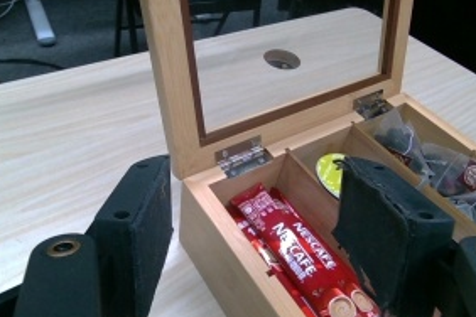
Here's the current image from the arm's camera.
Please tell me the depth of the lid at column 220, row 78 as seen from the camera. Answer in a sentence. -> That's 233mm.
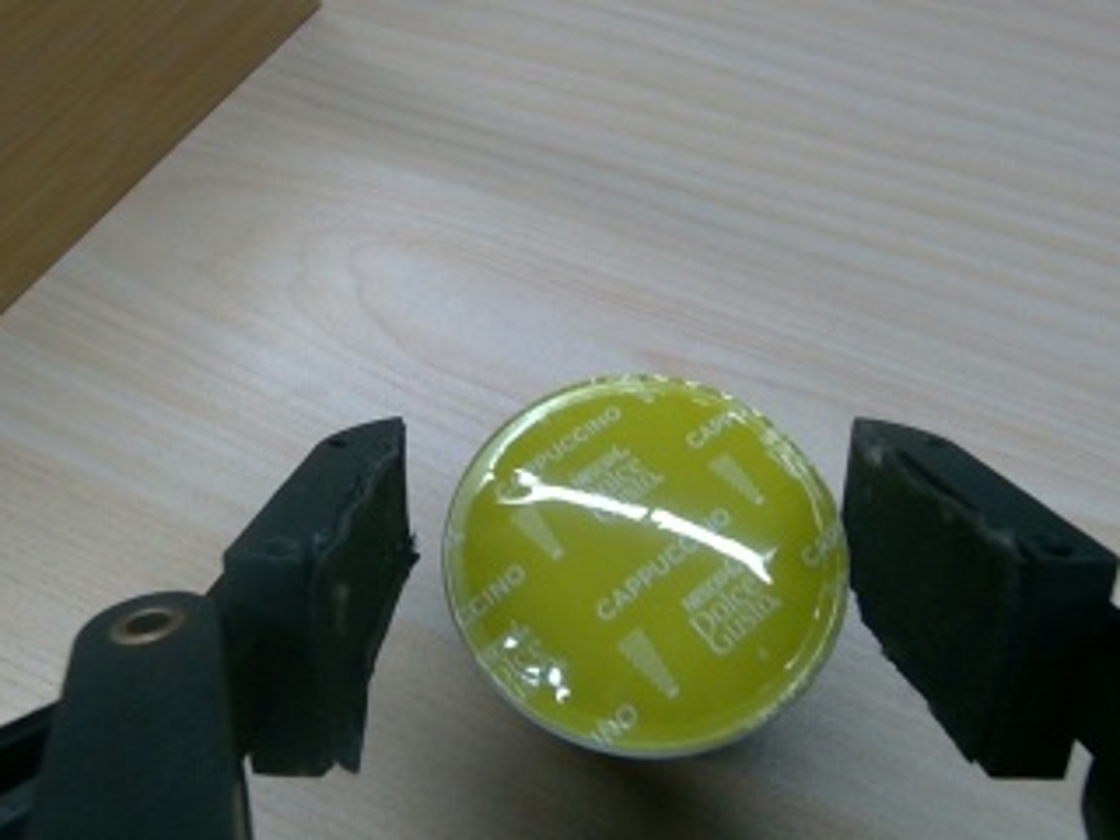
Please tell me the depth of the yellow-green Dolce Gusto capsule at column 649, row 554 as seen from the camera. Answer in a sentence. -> That's 84mm.
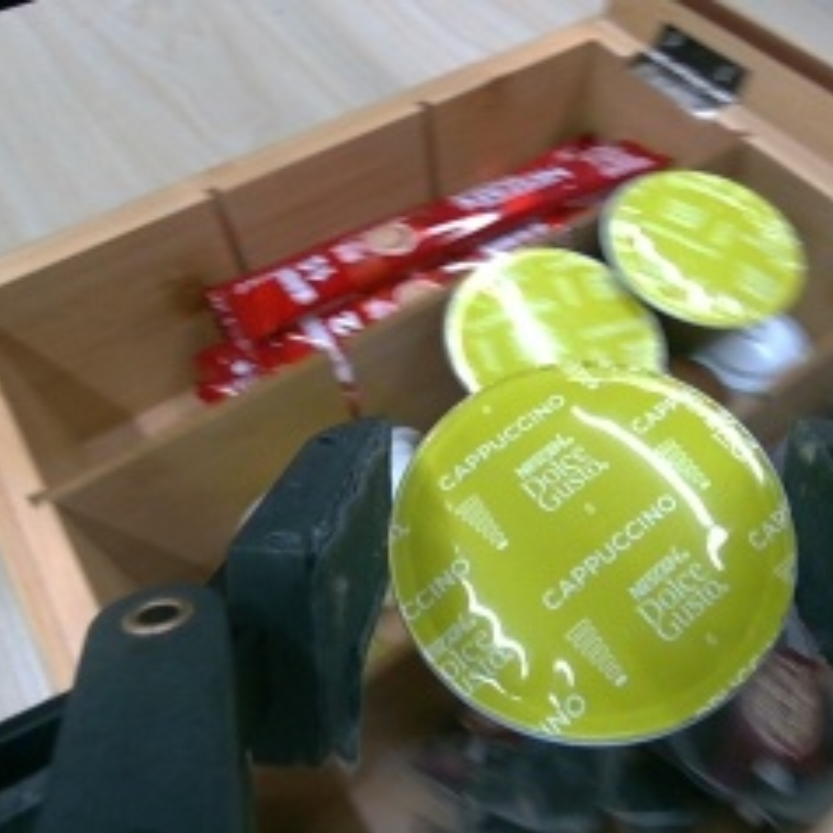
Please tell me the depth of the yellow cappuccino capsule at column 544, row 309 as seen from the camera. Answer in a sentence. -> That's 187mm.
